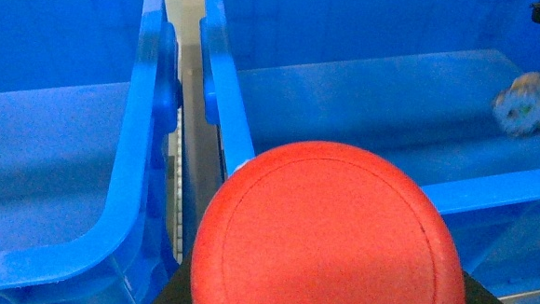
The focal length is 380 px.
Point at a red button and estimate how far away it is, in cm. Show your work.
Pixel: (328, 235)
Edge pixels: (199, 228), (447, 228)
Span in pixels = 447 - 199 = 248 px
Physical span ~ 4.8 cm
Distance = focal length * physical span / span in pixels = 380 * 4.8 / 248 = 7.4 cm
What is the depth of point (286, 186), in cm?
7.3
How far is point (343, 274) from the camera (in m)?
0.06
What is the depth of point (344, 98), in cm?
46.3
